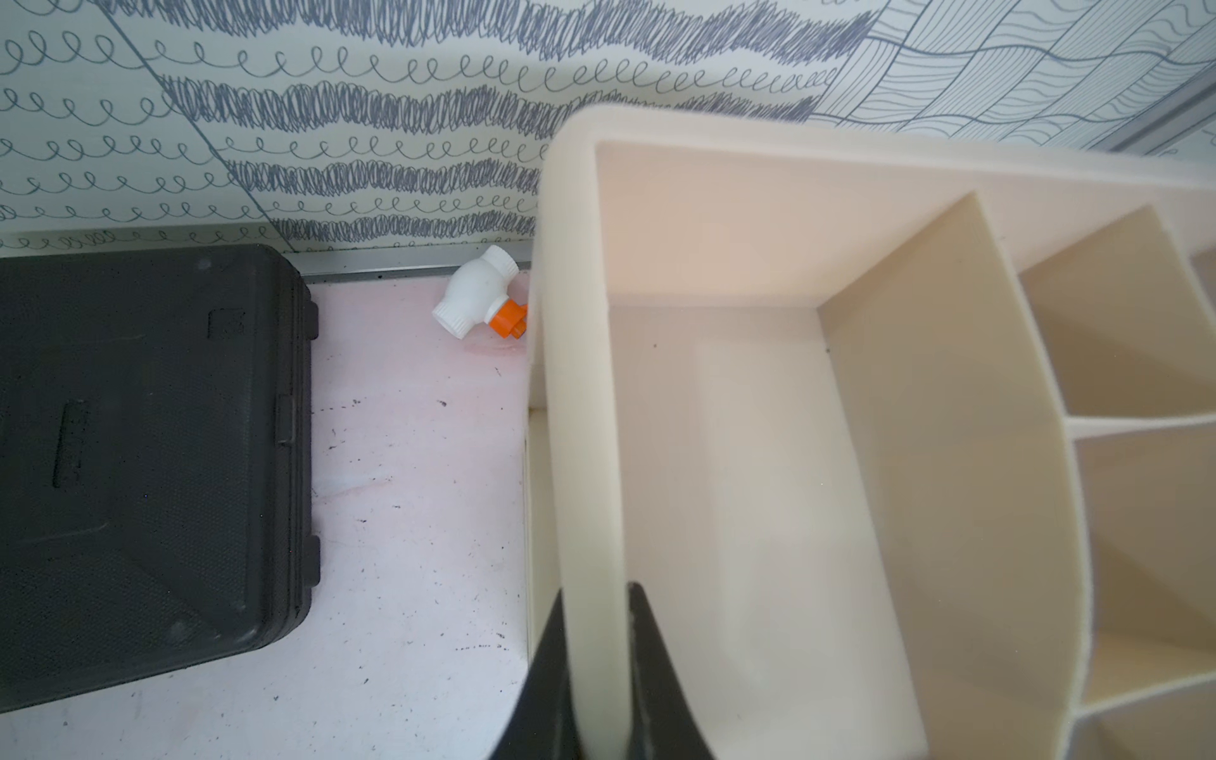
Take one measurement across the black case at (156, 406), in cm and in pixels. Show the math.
True span ≈ 22.5 cm
Edges: (155, 250), (160, 672)
Apparent span = √((160 - 155)² + (672 - 250)²) = 422 px
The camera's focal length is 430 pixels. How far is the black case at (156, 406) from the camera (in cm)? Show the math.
Depth = focal length × true span / apparent span = 430 × 22.5 / 422 = 22.9 cm
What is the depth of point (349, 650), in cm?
27.6
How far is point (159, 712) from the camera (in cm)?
25.1
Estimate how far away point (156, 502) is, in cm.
22.7
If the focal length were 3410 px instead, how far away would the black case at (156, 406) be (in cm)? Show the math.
Depth = focal length × true span / apparent span = 3410 × 22.5 / 422 = 181.8 cm
